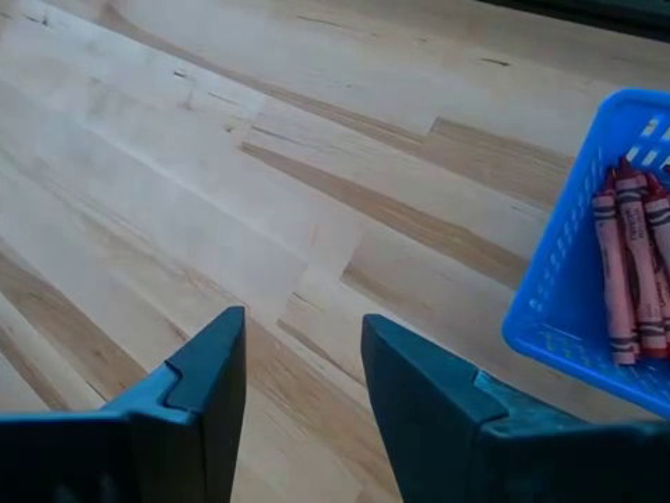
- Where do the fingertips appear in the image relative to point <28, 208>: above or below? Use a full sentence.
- The fingertips appear below point <28, 208> in the image.
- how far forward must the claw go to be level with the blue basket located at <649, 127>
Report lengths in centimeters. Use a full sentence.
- The approach depth from the fingertips to the blue basket located at <649, 127> is about 9.8 centimeters.
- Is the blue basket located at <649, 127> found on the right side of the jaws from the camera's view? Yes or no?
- Yes
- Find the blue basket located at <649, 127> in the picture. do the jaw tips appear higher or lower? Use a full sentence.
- In the picture, the jaw tips appear lower than the blue basket located at <649, 127>.
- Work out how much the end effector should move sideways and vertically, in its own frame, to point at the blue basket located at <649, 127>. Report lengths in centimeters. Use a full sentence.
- The in-plane displacement from the gripper axis to the blue basket located at <649, 127> amounts to 14.6 centimeters to the right and 3.8 centimeters up.
